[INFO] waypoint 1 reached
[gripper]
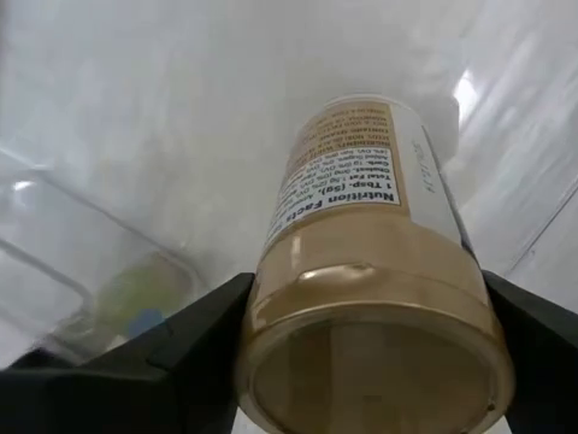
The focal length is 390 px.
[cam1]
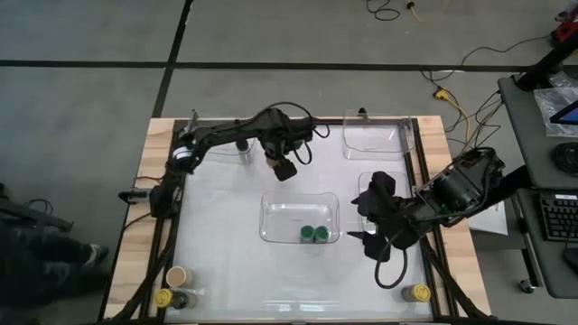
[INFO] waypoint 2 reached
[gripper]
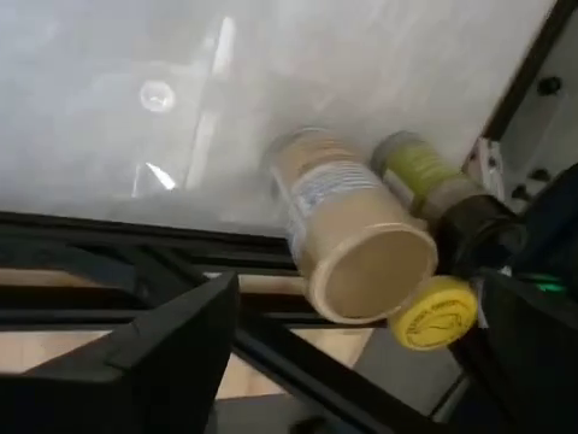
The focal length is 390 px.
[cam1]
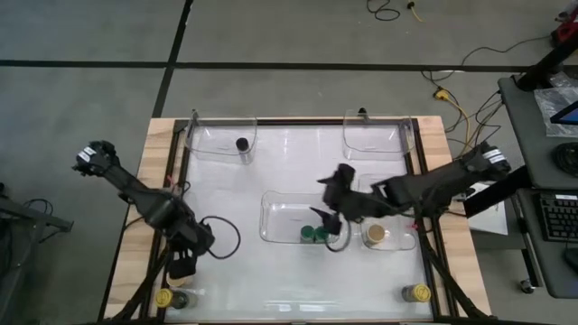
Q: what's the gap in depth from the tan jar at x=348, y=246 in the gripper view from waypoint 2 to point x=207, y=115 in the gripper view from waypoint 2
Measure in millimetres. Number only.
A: 68
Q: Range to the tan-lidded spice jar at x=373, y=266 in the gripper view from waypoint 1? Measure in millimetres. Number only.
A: 74
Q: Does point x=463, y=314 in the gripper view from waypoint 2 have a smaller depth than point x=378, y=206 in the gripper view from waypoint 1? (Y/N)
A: N
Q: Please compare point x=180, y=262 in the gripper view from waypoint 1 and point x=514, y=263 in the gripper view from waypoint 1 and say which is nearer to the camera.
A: point x=514, y=263 in the gripper view from waypoint 1
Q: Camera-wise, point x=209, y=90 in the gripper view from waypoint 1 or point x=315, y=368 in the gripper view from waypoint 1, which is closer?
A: point x=315, y=368 in the gripper view from waypoint 1
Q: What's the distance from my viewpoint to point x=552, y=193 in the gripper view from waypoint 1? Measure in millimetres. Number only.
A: 206
